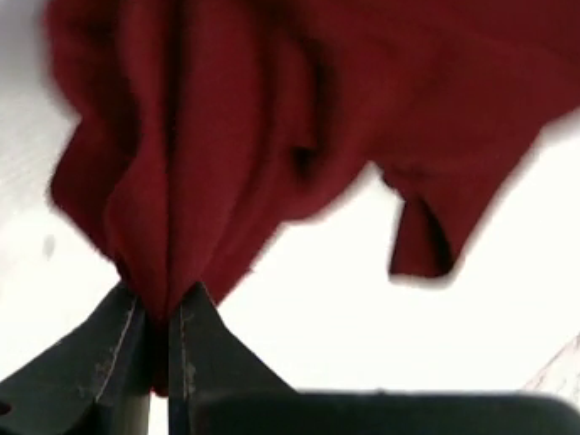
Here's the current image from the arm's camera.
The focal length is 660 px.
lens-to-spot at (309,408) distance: 1.4 inches
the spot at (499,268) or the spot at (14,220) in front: the spot at (14,220)
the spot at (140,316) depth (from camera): 4.8 inches
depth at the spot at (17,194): 10.5 inches
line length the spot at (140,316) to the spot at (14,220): 6.8 inches
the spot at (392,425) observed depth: 1.4 inches
